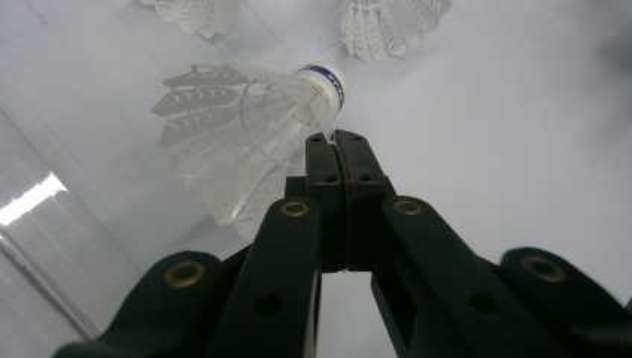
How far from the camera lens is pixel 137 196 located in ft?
0.507

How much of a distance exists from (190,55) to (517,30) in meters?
0.225

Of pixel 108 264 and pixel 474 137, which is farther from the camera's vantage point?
pixel 474 137

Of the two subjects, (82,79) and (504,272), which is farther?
(82,79)

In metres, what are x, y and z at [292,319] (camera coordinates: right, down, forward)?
(-0.004, 0.022, 0.051)

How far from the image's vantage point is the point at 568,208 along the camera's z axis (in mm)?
218

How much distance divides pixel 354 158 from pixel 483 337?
6.4 centimetres

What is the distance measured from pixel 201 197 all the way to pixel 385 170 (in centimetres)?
10.2

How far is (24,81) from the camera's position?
0.150 metres

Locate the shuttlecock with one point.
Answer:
(246, 142)

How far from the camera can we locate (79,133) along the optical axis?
15.3cm

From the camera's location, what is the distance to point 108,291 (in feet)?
0.476

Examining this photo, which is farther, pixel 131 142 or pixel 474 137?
pixel 474 137

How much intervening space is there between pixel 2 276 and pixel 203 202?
0.281 ft

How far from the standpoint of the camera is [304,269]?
0.061m

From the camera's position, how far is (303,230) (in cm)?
7.2

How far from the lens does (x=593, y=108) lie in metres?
0.238

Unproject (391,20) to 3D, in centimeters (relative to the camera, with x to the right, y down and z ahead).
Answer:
(4.6, -9.7, 19.6)
